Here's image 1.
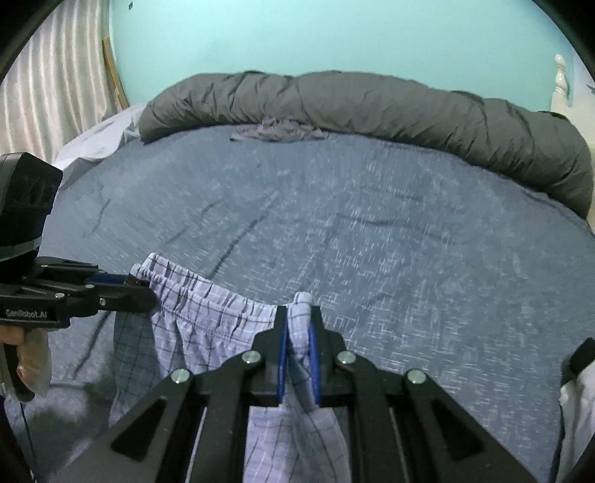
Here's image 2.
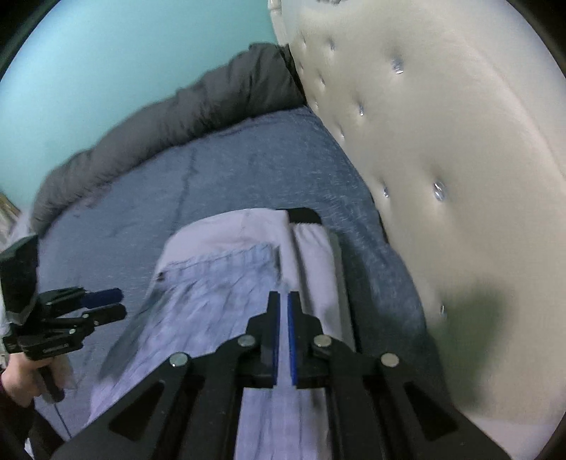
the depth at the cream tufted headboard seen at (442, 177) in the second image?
Approx. 15.6 cm.
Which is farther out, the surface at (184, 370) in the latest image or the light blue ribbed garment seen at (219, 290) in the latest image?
The light blue ribbed garment seen at (219, 290) in the latest image.
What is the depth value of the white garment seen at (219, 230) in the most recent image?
Approx. 24.0 cm.
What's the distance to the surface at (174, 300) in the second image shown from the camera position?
Approx. 18.7 cm.
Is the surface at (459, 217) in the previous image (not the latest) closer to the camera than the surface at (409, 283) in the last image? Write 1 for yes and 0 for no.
0
